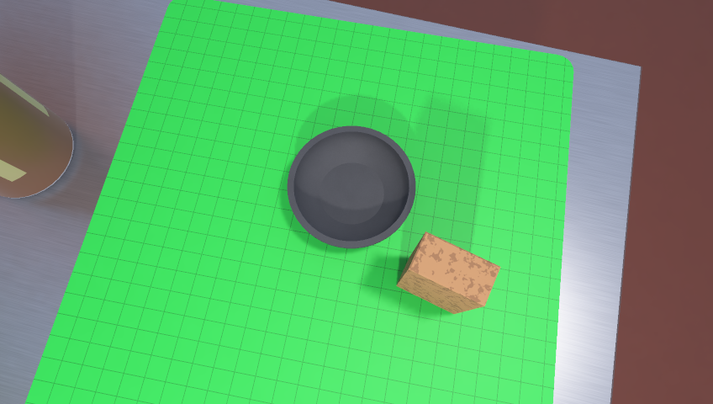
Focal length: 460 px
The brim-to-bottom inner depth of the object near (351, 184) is 2 cm.
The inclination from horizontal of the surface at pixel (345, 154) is 32 deg.
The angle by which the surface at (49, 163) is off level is 90 deg.
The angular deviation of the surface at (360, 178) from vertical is 90 deg.
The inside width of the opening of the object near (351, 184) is 7 cm.
